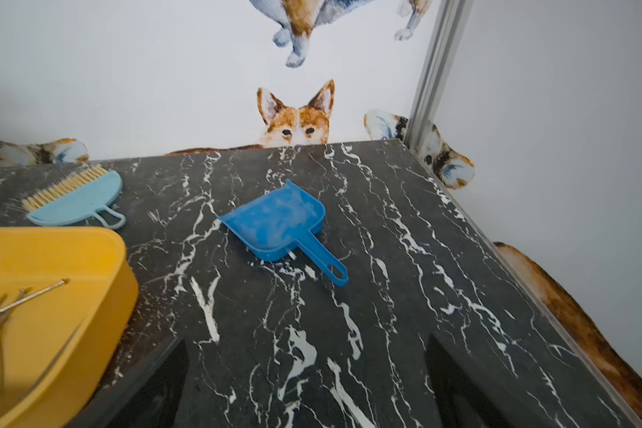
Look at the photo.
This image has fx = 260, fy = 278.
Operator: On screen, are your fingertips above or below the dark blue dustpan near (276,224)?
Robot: In the frame, the fingertips are below the dark blue dustpan near (276,224).
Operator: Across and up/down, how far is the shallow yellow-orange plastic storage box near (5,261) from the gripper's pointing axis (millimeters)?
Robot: It's 328 mm left and 88 mm down.
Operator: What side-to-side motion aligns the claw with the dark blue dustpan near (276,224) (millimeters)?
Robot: Roughly 45 mm left.
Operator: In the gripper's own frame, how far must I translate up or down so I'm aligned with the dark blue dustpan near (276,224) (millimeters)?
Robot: Go 95 mm down.
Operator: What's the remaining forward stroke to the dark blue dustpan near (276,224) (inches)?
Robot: 9.4 in ahead.
